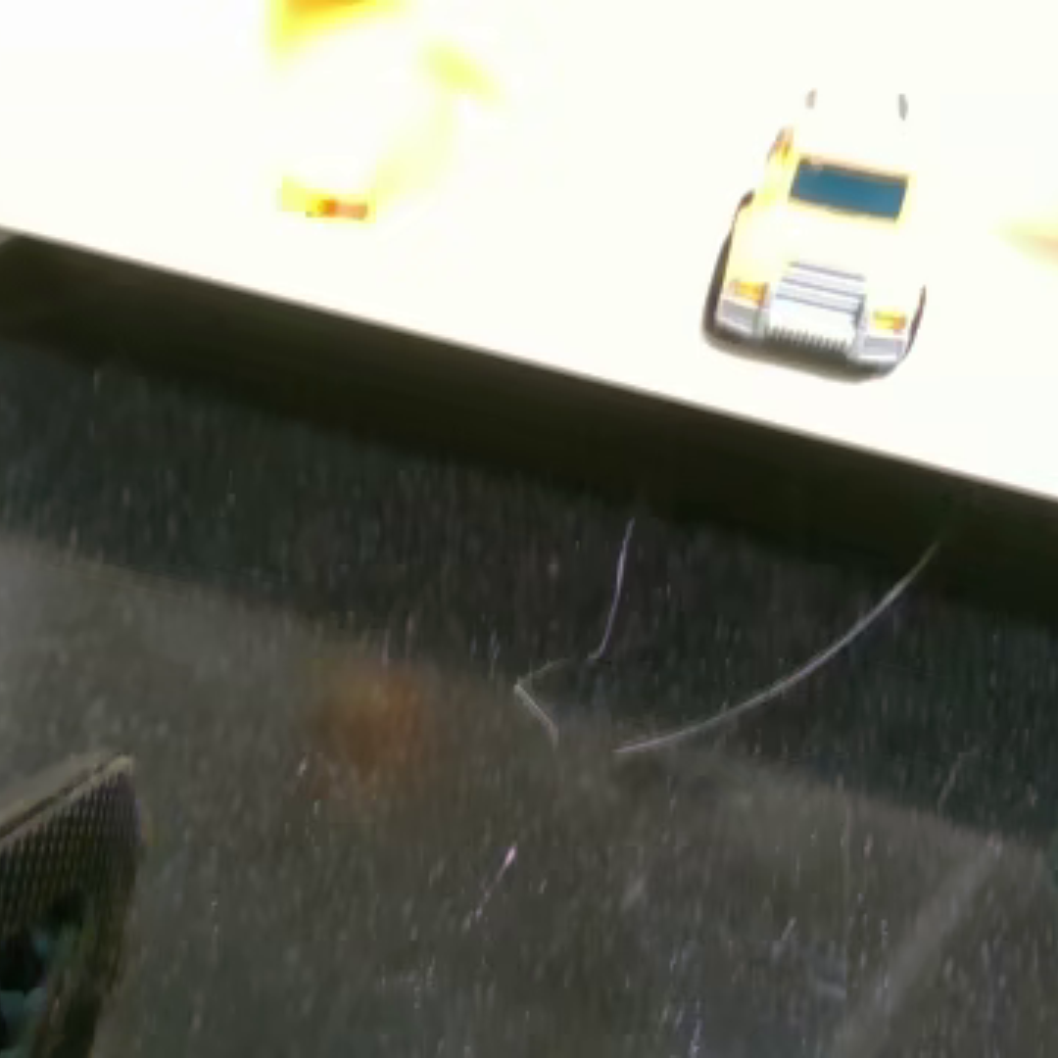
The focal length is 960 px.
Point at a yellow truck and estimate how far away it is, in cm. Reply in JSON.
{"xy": [821, 265], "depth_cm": 26.9}
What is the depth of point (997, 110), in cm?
39.2
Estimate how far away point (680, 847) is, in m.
0.267
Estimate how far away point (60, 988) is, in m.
0.086
